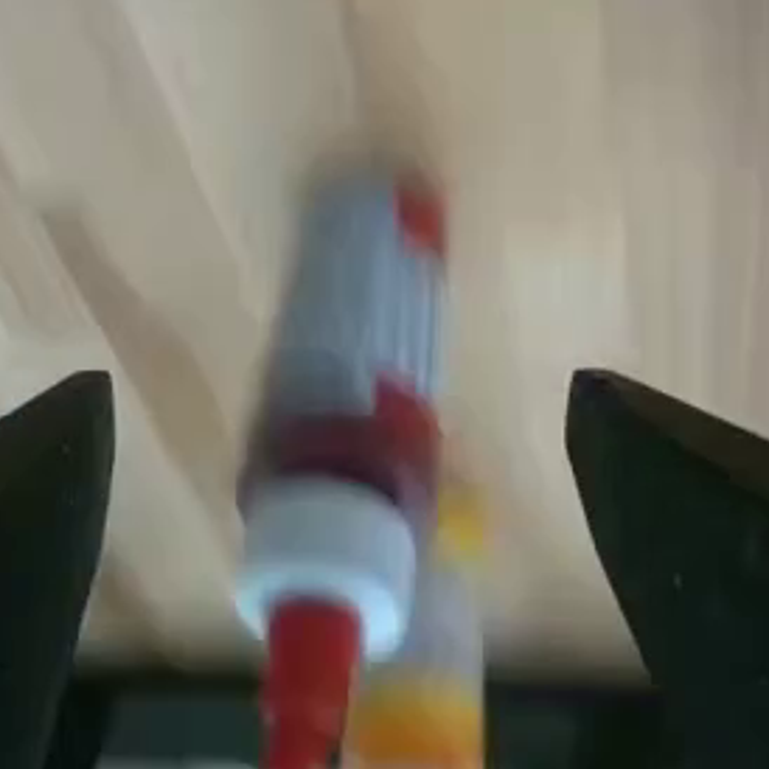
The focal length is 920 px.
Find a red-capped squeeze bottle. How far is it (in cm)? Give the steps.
Pixel: (340, 470)
Endpoints: (245, 469), (433, 479)
Span in pixels = √((433 - 245)² + (479 - 469)²) = 188 px
Real span ≈ 3.0 cm
Depth = focal length · real span / span in pixels = 920 · 3.0 / 188 = 14.7 cm
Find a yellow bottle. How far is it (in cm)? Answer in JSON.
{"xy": [413, 733], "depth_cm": 21.9}
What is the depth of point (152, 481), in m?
0.28
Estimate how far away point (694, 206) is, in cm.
18.8
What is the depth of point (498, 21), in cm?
17.1
